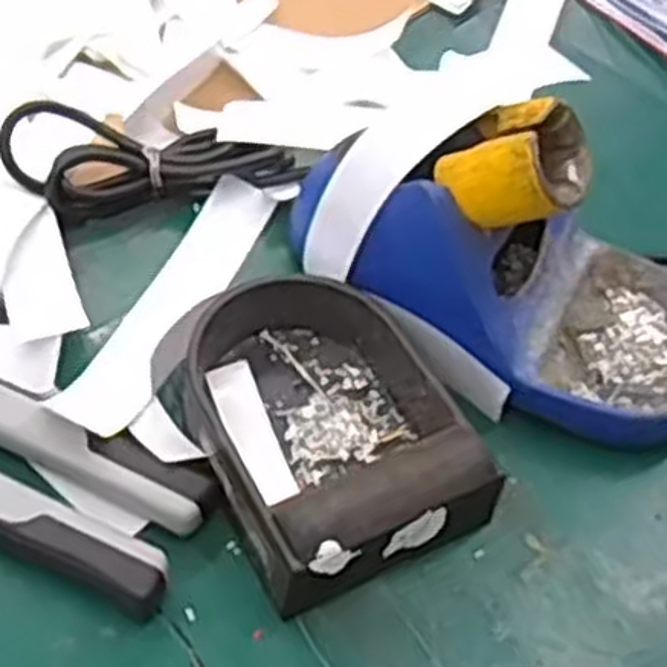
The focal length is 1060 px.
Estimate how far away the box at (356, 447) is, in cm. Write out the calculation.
Edges: (234, 288), (376, 575)
Real span ≈ 10.4 cm
Span in pixels = √((376 - 234)² + (575 - 288)²) = 320 px
Depth = focal length × real span / span in pixels = 1060 × 10.4 / 320 = 34.5 cm
